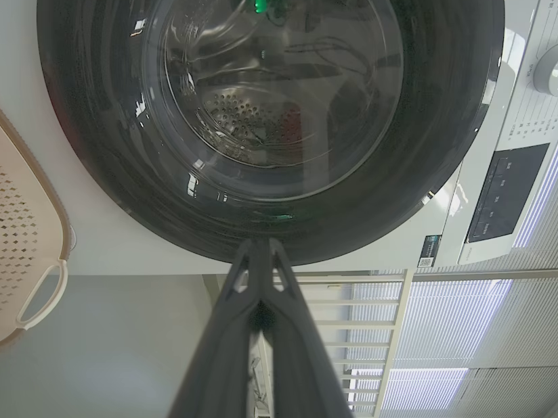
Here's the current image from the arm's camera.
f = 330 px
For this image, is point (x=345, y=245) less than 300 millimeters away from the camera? No
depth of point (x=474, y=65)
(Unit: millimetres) 327
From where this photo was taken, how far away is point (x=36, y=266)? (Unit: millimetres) 443
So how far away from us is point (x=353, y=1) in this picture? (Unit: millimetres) 342
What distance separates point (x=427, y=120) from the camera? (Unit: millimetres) 369
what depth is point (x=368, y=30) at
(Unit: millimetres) 356
